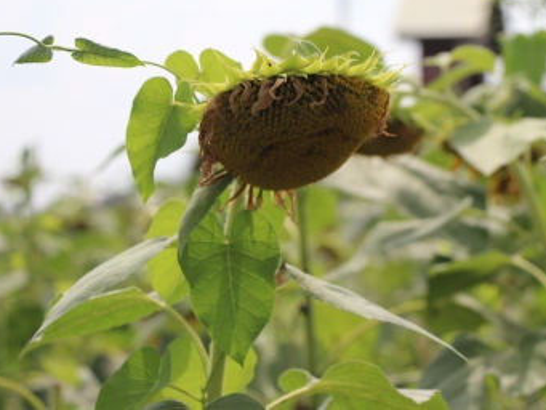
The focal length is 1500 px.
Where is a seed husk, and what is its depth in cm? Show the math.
Location: (289, 128)
Edges: (200, 151), (388, 104)
Apparent size = √((388 − 200)² + (151 − 104)²) = 194 px
True size ≈ 16.9 cm
Depth = focal length × true size / apparent size = 1500 × 16.9 / 194 = 130.7 cm
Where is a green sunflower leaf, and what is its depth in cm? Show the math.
Location: (361, 388)
Edges: (281, 377), (445, 404)
Apparent size = √((445 − 281)² + (404 − 377)²) = 166 px
True size ≈ 15.6 cm
Depth = focal length × true size / apparent size = 1500 × 15.6 / 166 = 141.0 cm
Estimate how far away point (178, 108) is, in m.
1.354
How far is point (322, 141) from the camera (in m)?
1.317
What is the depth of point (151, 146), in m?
1.356
